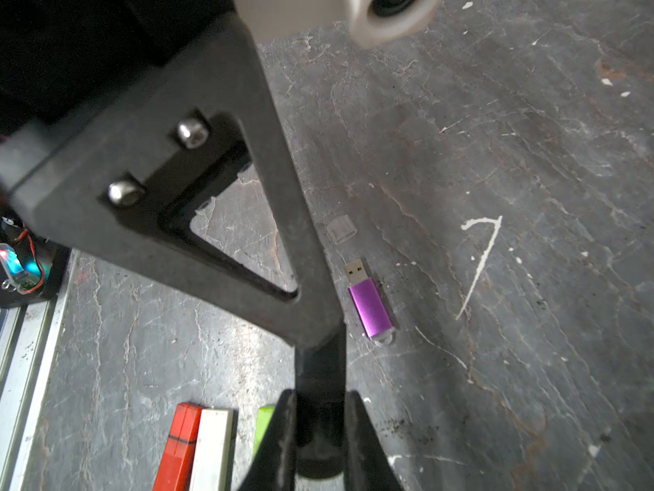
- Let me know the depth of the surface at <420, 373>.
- 6.2in
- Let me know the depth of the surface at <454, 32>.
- 9.6in
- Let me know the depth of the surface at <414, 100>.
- 8.9in
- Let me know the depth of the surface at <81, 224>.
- 2.5in
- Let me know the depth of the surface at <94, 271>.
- 9.0in
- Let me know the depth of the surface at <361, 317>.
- 6.6in
